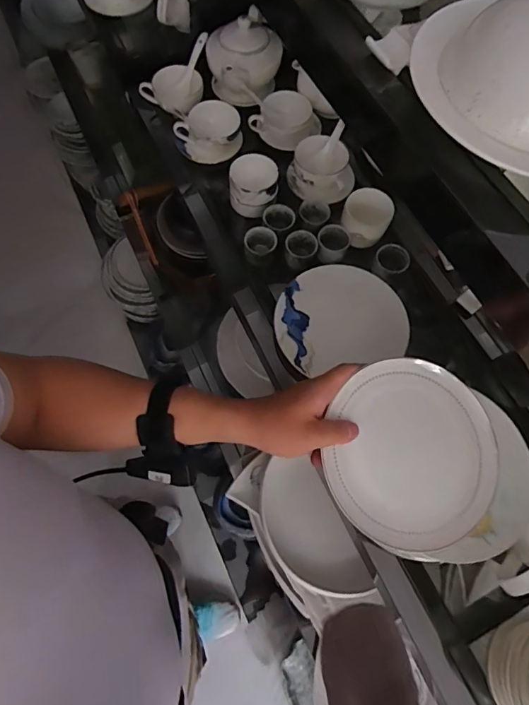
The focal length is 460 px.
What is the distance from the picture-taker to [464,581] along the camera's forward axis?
0.835 meters

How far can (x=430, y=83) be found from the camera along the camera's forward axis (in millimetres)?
339

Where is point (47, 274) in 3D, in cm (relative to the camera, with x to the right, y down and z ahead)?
(-96.5, -34.9, 199.9)

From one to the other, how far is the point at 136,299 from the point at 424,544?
4.209 feet

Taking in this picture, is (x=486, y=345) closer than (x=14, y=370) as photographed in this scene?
No

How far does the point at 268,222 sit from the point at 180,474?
41.5 centimetres

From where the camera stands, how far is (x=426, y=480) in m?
0.481

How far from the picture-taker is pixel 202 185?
2.782ft

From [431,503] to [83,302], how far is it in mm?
1821

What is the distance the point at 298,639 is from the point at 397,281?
0.802 m

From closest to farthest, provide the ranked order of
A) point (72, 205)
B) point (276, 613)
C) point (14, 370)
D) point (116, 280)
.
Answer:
point (14, 370), point (276, 613), point (116, 280), point (72, 205)

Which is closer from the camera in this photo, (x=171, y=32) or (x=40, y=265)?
(x=171, y=32)

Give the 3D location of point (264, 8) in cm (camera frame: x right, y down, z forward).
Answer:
(-0.1, -69.3, 88.1)

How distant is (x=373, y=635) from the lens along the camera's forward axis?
0.433 m

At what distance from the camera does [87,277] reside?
1.971 metres

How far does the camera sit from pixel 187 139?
78.3cm

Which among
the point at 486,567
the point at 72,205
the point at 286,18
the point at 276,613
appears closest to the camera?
the point at 486,567

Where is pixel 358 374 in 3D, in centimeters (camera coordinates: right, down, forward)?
(9.9, 2.2, 48.2)

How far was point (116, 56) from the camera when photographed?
105.5 cm

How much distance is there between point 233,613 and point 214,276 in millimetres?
969

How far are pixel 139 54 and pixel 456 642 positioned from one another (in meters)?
1.233

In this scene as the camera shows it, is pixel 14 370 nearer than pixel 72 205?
Yes

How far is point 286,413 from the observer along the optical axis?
438 millimetres
